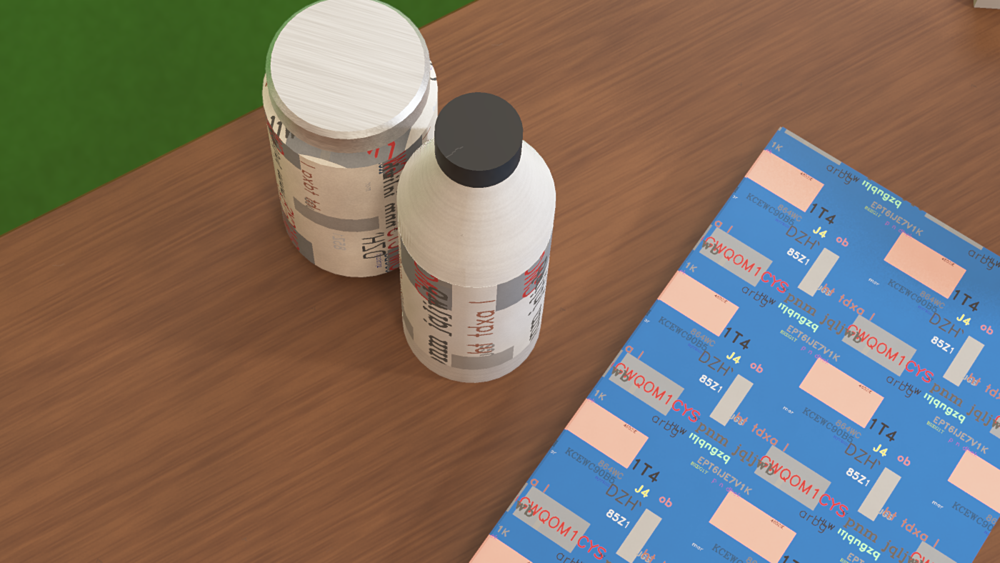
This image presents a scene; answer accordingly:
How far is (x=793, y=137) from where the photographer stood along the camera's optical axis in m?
0.819

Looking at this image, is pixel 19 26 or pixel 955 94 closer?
pixel 955 94

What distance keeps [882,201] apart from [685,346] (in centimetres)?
10.7

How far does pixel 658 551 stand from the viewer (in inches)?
29.33

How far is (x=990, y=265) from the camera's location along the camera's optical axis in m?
0.797

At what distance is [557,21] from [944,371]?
9.13 inches

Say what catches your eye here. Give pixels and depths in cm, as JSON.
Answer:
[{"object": "jar", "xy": [346, 128], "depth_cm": 70.0}]

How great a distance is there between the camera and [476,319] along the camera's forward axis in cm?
73.3

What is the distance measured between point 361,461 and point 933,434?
22.7cm

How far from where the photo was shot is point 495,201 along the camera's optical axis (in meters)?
0.673

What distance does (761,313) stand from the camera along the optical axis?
2.579 ft

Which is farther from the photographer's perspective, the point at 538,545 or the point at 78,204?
the point at 78,204

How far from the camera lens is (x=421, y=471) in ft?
2.559

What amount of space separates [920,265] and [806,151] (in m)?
0.068

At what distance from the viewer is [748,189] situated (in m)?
0.808

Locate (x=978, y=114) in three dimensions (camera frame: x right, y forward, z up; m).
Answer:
(0.210, 0.853, 0.073)

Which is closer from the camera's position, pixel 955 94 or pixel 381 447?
pixel 381 447

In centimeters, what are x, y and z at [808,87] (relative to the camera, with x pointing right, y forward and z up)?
(13.6, 85.6, 8.5)
